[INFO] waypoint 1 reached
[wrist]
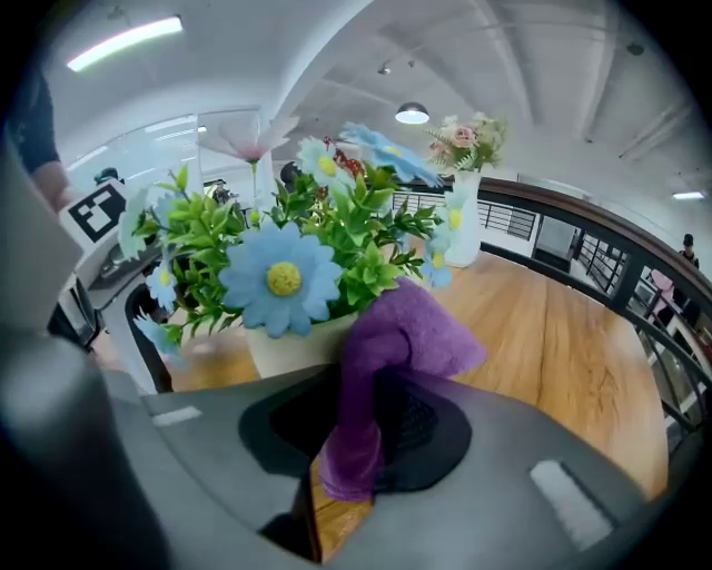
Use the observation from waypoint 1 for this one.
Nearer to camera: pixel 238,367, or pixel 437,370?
pixel 437,370
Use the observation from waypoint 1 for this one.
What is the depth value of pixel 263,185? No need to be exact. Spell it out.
eighty-six inches
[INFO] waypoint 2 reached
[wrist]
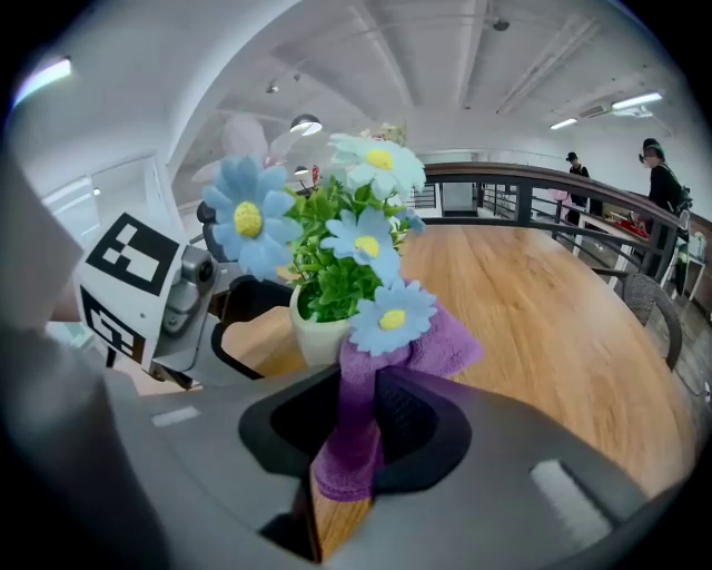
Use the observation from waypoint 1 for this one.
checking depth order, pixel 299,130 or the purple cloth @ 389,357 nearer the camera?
the purple cloth @ 389,357
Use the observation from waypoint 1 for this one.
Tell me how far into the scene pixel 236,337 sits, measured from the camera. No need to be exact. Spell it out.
seven inches
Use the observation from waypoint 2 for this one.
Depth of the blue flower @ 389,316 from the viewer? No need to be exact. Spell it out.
four inches
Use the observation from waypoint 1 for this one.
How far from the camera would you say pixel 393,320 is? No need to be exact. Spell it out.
four inches
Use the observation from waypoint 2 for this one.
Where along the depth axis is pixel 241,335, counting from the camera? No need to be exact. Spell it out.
nine inches
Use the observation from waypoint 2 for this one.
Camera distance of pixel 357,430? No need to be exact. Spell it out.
three inches
